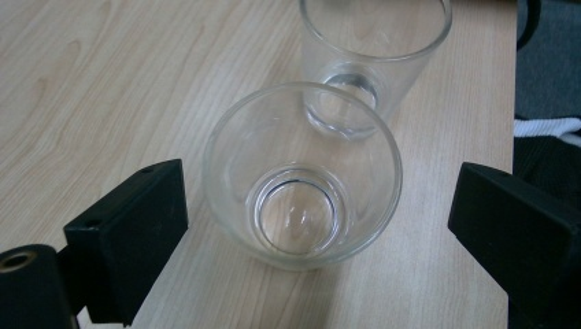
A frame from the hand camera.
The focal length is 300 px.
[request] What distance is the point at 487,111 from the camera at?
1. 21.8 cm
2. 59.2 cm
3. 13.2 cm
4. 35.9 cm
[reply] 1. 21.8 cm
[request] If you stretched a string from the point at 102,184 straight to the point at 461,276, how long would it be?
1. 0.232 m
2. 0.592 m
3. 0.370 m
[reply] 1. 0.232 m
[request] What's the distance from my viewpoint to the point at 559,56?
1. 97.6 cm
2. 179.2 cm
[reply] 1. 97.6 cm
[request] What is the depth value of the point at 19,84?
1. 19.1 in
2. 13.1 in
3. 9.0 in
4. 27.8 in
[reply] 3. 9.0 in
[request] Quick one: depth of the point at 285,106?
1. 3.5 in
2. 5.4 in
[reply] 2. 5.4 in
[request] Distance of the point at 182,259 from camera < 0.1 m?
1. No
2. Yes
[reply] 1. No
